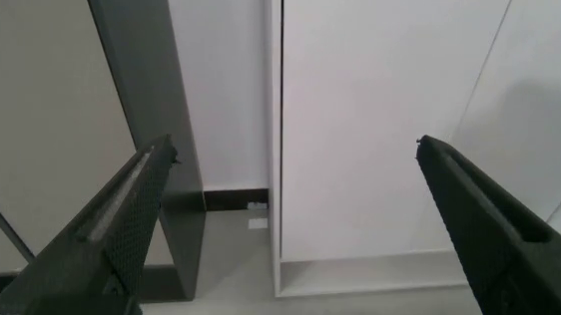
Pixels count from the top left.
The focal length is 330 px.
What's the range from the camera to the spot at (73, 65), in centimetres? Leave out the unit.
30.8
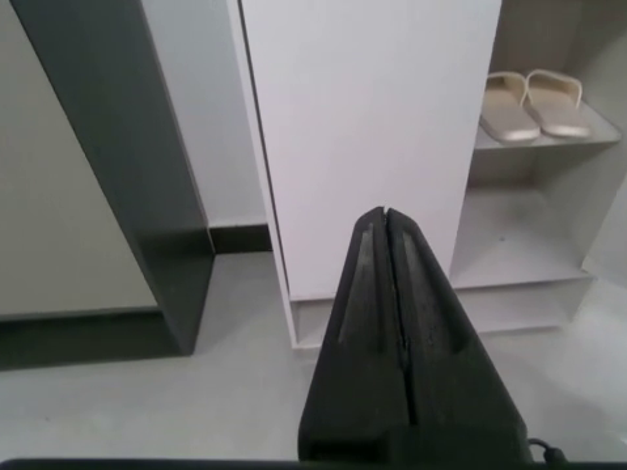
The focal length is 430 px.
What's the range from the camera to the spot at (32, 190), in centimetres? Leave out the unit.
46.3
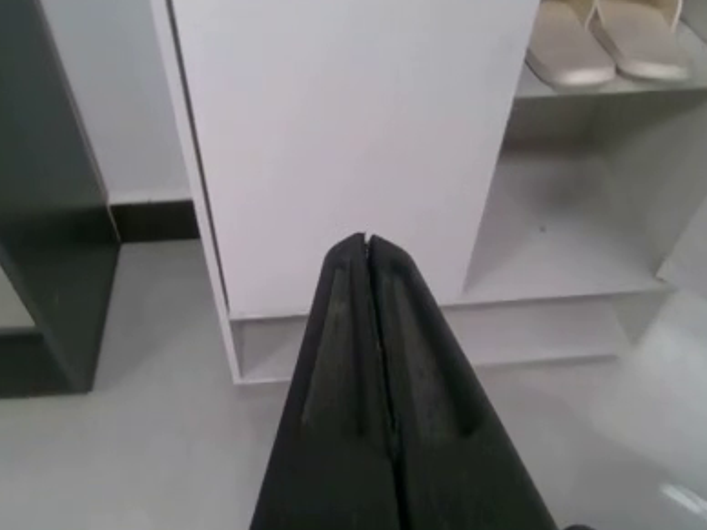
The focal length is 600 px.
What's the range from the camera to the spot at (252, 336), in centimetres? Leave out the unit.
64.4
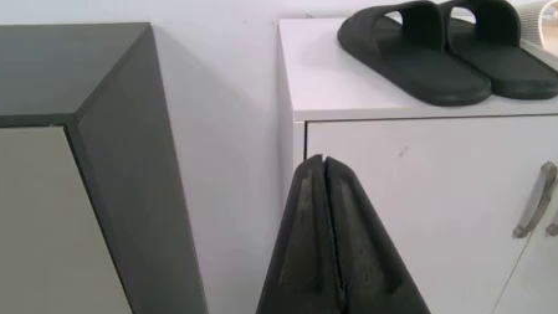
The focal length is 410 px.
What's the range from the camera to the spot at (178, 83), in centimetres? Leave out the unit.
57.0
